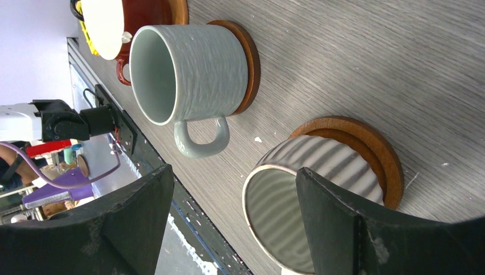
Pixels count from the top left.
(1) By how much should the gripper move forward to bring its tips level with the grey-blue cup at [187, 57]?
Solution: 0.105 m.
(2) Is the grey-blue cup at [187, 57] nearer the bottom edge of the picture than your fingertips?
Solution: No.
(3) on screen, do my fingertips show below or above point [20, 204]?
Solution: Above.
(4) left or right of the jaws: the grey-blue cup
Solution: Left.
